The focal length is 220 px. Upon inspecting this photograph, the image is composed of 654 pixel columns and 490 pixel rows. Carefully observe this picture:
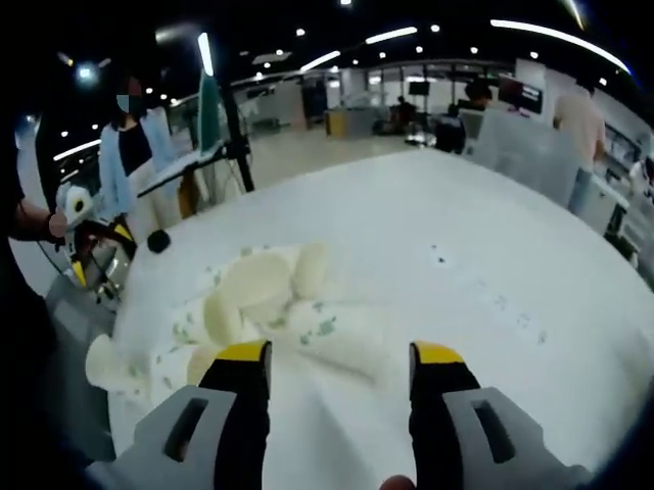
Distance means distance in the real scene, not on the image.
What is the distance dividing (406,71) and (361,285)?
19.616ft

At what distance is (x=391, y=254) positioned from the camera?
32.7 centimetres

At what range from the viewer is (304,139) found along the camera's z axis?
15.530 ft

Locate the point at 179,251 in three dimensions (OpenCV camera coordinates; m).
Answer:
(-0.355, 0.008, 0.391)

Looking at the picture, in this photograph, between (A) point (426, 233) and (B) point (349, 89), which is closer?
(A) point (426, 233)

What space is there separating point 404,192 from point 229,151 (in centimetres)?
53.1

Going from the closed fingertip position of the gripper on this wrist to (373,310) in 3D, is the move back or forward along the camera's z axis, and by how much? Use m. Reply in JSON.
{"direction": "forward", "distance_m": 0.057}

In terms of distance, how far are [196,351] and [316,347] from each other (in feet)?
0.374

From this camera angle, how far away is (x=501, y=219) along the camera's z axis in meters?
0.379

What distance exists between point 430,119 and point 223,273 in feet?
16.953

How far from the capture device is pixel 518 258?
0.284 meters

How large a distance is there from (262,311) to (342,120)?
199.99 inches

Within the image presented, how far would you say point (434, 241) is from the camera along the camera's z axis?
1.123ft

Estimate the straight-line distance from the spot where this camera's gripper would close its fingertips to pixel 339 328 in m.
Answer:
0.048

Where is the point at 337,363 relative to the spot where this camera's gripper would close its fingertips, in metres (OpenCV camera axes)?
(-0.012, 0.065, 0.074)

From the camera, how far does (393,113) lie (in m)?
4.559

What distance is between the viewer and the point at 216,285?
0.754ft

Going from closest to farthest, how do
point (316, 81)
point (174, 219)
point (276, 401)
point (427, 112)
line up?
point (276, 401), point (174, 219), point (427, 112), point (316, 81)

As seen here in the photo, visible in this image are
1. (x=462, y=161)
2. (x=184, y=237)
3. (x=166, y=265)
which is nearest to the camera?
(x=166, y=265)

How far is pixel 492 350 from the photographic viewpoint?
181 millimetres

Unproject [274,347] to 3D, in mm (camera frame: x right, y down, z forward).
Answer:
(-72, 113, 220)

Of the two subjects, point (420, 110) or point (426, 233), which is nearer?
point (426, 233)

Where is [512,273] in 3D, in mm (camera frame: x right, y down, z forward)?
(280, 40, 263)

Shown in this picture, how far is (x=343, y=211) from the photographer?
1.451 ft

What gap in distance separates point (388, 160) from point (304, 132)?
210.56 inches

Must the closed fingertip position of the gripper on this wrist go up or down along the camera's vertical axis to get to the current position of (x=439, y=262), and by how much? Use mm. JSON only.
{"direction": "up", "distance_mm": 33}
